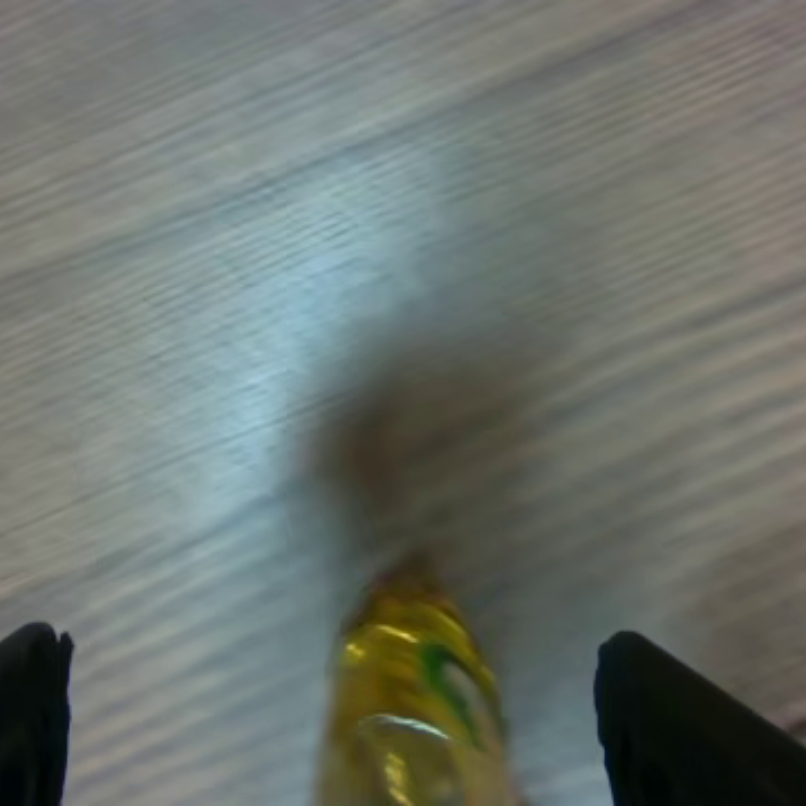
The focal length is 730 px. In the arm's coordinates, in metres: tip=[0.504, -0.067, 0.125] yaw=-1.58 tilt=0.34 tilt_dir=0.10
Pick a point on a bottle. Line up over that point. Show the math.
Bottle: pixel (415, 713)
Spot straight below the gripper: (370, 478)
Error right in the picture ≈ 0.011 m
Error up in the picture ≈ -0.047 m
Picture right, in the arm's axes = (cos(yaw), sin(yaw)) = (cos(-1.58), sin(-1.58)) = (-0.009, -1.000)
Picture up, in the arm's axes = (-sin(yaw), cos(yaw)) = (1.000, -0.009)
Move = error right × picture right + error up × picture up = 0.011 × (-0.009, -1.000) + (-0.047) × (1.000, -0.009) = (-0.047, -0.011) m
Target = tip + move = (0.504, -0.067) + (-0.047, -0.011) = (0.457, -0.078) m
Distance to move = √((-0.047)² + (-0.011)²) = 0.048 m
Lined up before moving (within 0.02 m)? 0.048 ≥ 0.02, so no
